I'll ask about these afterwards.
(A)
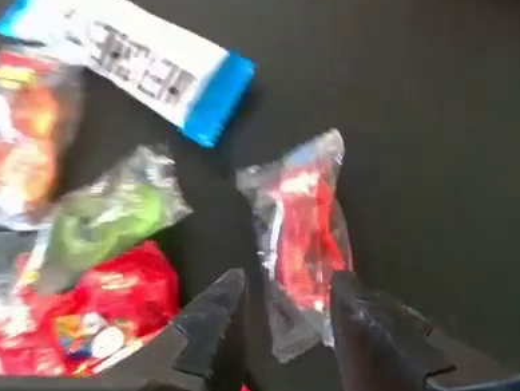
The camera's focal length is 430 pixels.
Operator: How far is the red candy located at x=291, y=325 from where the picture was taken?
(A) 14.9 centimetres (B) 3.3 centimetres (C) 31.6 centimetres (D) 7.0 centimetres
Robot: A
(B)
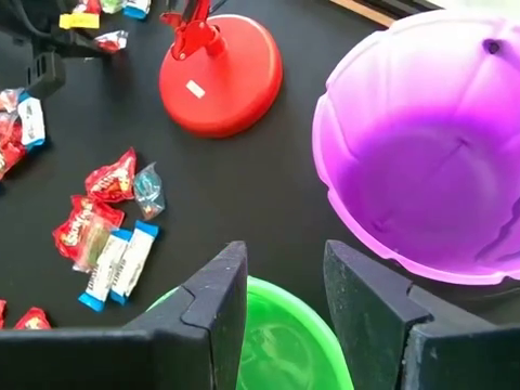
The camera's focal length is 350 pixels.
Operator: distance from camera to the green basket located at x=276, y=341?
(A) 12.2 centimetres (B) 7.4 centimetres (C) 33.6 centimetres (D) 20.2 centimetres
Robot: C
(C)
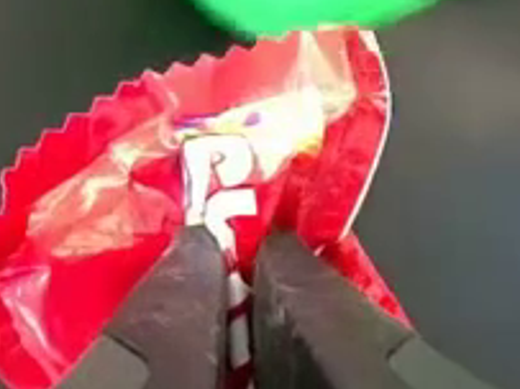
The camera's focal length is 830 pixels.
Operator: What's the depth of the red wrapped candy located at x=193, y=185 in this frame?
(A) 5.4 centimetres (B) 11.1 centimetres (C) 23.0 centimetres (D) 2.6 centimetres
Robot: B
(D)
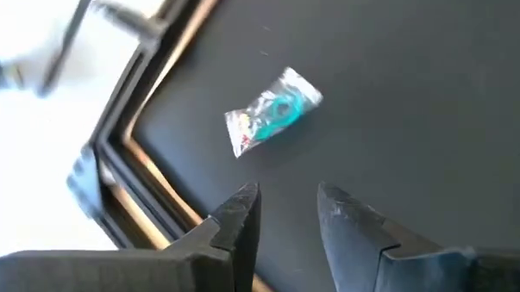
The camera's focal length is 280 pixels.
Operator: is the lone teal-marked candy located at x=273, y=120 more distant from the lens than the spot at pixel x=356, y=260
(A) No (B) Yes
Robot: B
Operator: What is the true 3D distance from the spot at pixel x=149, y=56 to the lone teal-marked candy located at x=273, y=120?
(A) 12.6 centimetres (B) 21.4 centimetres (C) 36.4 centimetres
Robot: A
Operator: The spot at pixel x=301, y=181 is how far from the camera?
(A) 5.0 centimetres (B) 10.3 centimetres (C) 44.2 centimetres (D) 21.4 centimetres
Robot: D
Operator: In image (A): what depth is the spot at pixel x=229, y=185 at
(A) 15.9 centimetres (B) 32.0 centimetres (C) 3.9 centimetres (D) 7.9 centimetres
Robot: A
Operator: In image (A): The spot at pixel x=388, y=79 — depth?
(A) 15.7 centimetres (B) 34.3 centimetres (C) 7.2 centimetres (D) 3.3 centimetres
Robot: A
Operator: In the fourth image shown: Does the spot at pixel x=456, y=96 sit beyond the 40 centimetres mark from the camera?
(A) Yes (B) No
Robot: B
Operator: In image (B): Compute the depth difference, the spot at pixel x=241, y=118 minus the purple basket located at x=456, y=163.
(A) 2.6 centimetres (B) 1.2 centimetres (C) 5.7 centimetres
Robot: C
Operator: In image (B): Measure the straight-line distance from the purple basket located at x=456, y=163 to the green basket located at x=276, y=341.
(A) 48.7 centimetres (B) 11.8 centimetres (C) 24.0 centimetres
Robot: C
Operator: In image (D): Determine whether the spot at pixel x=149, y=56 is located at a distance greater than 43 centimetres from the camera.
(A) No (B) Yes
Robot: A
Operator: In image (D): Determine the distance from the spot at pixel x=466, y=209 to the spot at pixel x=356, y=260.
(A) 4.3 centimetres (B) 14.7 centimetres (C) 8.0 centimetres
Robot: B
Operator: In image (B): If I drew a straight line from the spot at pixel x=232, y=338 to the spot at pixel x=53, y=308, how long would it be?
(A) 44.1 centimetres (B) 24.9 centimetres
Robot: A
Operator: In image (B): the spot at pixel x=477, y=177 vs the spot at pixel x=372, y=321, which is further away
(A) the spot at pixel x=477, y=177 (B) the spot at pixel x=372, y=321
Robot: A
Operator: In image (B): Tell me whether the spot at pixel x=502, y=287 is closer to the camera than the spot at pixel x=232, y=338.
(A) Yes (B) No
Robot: B
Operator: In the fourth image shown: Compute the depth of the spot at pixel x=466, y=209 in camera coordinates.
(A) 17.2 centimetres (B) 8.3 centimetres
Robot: A
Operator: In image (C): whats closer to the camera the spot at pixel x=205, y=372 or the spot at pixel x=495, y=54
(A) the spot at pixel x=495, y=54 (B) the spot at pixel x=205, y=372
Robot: B
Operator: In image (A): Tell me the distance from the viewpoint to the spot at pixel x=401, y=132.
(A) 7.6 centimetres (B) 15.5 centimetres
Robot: B
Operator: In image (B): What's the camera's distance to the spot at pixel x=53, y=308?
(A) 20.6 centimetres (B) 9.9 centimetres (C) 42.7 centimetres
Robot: C
